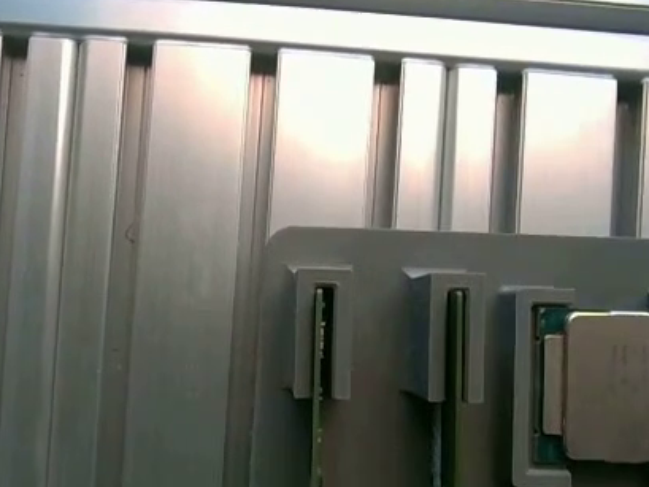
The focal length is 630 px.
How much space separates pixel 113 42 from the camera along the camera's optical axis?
0.201m

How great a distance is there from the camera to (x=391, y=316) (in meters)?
0.193

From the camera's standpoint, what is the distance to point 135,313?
191 mm

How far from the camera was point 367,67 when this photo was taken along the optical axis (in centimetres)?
20.9

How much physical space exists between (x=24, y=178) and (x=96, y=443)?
0.087 meters

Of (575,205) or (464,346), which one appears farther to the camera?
(575,205)

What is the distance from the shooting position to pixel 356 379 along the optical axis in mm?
189

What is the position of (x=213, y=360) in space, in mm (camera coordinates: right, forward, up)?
(-35, 191, -37)

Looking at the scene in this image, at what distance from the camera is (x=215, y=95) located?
20.3cm

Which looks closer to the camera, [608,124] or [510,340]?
[510,340]

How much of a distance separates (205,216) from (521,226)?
0.101m

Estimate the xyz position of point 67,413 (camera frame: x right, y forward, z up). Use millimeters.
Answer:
(-80, 185, -53)

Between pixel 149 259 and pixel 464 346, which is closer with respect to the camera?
pixel 464 346

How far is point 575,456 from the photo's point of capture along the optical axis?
17.9cm

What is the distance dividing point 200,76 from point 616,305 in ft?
0.490

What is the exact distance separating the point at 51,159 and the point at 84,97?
2.2 centimetres

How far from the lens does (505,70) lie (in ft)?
0.708
